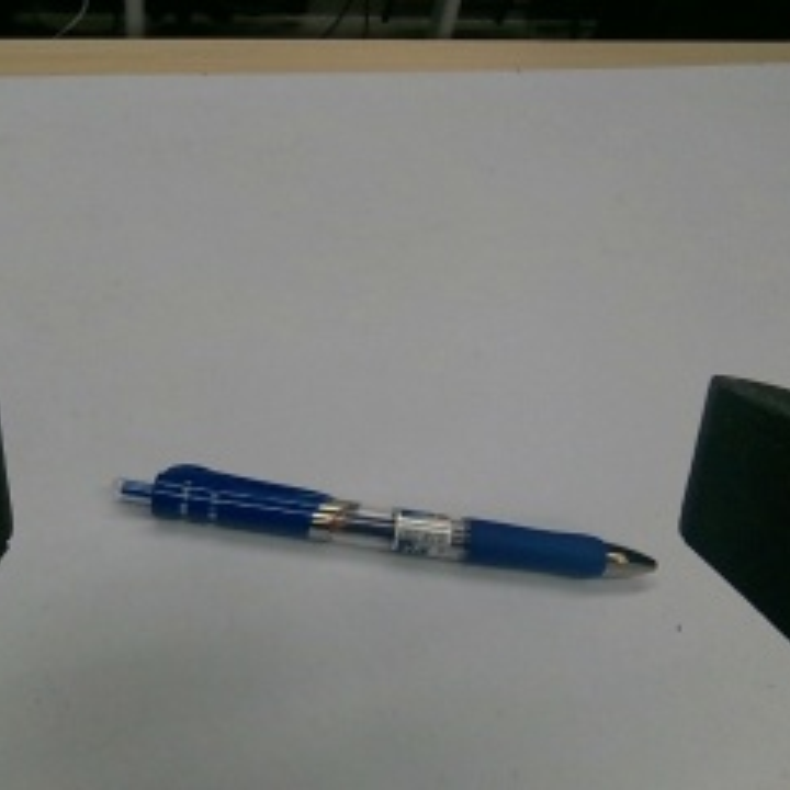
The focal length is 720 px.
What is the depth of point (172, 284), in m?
0.268
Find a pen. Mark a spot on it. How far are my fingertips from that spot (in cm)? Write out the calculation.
Where the fingertips would meet: pixel (361, 442), depth ≈ 11.4 cm
Pen: pixel (195, 495), depth ≈ 19.9 cm
Forward = object depth − fingertip depth = 19.9 − 11.4 = 8.5 cm
Right of the fingertips ≈ -3.9 cm
Down from the fingertips ≈ 2.0 cm
Straight-line distance = √(forward² + right² + down²) = √(8.5² + (-3.9)² + 2.0²) = 9.6 cm
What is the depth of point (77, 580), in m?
0.184
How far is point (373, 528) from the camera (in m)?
0.200
